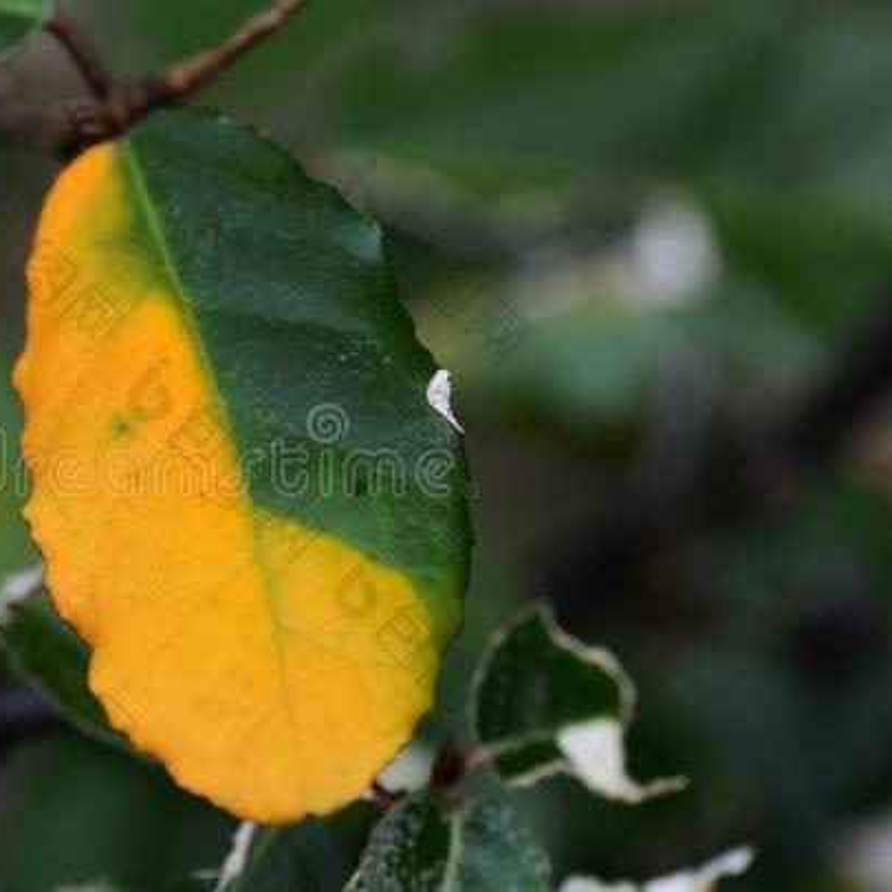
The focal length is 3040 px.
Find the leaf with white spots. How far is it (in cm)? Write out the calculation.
Location: (556, 710)
Endpoints: (490, 642), (642, 800)
Size in the image = sqrt((642 - 490)^2 + (800 - 642)^2) = 219 px
Actual size: about 1.7 cm
Distance from the camera = focal length * actual size / size in the image = 3040 * 1.7 / 219 = 23.6 cm
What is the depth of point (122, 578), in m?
0.209
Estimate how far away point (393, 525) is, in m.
0.213
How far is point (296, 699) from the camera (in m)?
0.205
